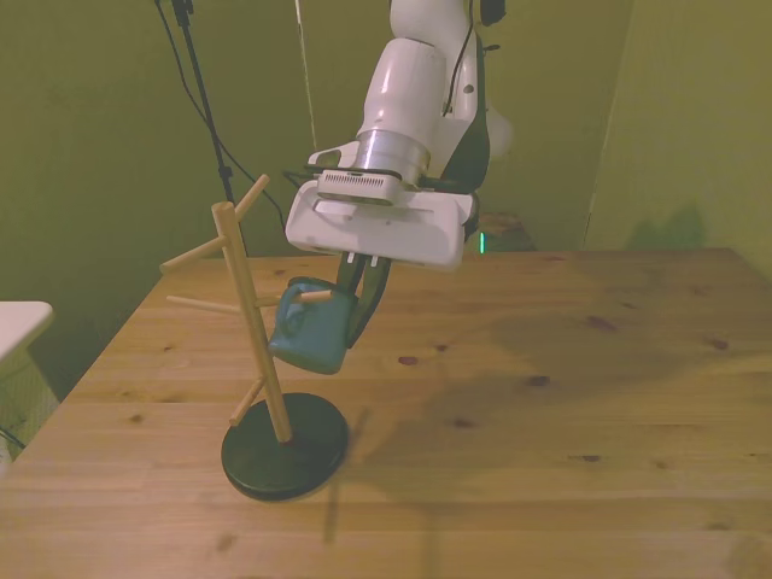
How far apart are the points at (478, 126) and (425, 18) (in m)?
0.188
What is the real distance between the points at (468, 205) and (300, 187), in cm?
18.9
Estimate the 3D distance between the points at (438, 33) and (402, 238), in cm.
35.1
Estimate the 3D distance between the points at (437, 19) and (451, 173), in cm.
23.2
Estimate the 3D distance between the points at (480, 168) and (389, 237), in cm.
18.1
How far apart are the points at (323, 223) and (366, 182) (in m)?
0.065
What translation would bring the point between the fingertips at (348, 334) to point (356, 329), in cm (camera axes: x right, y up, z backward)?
1.0, 0.6, 1.2
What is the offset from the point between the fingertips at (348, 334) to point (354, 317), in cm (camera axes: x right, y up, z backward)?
0.7, 1.8, 0.9
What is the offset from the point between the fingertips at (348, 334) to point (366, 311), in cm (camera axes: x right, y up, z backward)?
1.9, 2.4, 0.5
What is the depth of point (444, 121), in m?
0.593
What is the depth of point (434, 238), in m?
0.475
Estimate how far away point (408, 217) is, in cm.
49.0
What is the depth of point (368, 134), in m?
0.499
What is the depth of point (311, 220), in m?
0.525
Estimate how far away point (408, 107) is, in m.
0.501
